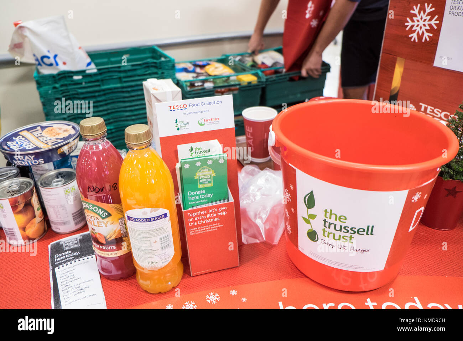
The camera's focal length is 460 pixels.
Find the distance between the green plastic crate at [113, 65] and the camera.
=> It's about 55.6 inches away.
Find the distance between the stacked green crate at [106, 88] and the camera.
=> It's about 57.1 inches away.
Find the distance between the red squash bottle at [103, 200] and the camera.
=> It's about 29.9 inches away.
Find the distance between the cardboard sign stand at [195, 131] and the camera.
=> It's about 31.5 inches away.
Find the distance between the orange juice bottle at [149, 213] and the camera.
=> It's about 28.2 inches away.
